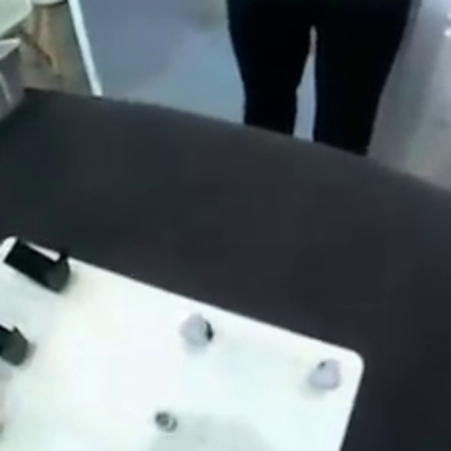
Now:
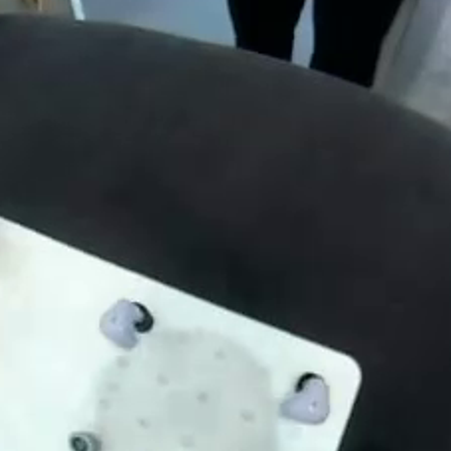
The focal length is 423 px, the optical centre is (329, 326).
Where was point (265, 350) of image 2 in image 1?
[296, 348]
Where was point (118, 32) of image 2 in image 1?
[151, 113]
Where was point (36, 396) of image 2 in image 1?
[126, 389]
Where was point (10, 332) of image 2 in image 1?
[102, 345]
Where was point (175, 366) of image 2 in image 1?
[234, 362]
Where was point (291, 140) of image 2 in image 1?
[304, 201]
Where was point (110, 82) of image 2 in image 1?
[160, 158]
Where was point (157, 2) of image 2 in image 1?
[167, 68]
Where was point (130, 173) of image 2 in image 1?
[187, 230]
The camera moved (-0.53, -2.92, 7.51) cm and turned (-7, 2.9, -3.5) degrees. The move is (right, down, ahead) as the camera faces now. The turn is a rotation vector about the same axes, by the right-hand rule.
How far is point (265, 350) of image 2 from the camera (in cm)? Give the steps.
Same point in image 1: (296, 348)
Lens distortion: small
Without the rotation = (296, 348) rotated by (7, -2.9, 3.5) degrees = (275, 294)
Parallax in y = 294 − 350 = -56 px
Pixels from centre = 294 − 326 = -32 px
Depth = (focal length × move down − pixels from centre × move ahead) ÷ parallax = (423 × (-2.92) − (-32) × 7.51) ÷ (-56) = (-1235.16 − (-240.32)) ÷ (-56) = -994.84 ÷ (-56) = 17.8 cm
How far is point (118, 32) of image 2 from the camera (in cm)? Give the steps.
Same point in image 1: (151, 113)
Lens distortion: too large to triangulate
Depth ≈ 23.0 cm
